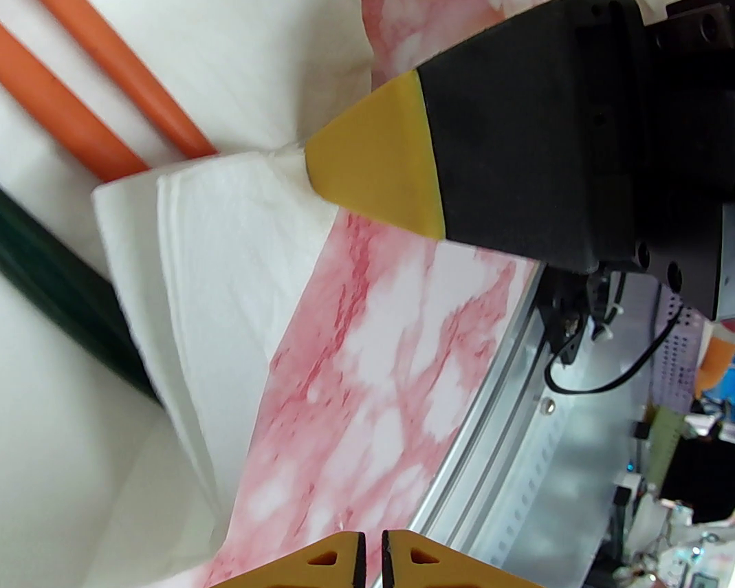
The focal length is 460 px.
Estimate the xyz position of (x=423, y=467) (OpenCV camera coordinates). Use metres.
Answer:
(0.021, 0.066, 0.169)

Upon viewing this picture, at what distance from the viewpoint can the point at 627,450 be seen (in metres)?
0.561

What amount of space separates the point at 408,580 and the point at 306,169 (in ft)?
0.307

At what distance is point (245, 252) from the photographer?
9.4cm

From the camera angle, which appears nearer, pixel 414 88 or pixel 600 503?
pixel 414 88

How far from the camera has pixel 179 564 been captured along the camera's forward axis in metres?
0.092

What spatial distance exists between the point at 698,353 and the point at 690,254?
634mm

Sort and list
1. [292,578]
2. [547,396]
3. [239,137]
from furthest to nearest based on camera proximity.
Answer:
[547,396] > [239,137] > [292,578]

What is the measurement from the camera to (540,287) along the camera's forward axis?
23.7cm

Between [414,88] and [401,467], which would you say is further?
[401,467]

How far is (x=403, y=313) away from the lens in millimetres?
151

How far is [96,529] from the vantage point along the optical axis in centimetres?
7.7

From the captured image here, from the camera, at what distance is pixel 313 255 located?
11.8 centimetres

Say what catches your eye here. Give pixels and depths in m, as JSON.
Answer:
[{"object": "folded napkin", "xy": [220, 252], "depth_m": 0.087}, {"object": "dark knife handle", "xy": [34, 252], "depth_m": 0.064}]

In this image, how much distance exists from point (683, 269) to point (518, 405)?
16.6 cm

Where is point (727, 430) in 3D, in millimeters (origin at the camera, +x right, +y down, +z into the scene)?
(2482, 901, 2323)

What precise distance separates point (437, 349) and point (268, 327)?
80 mm

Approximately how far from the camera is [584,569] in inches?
20.17
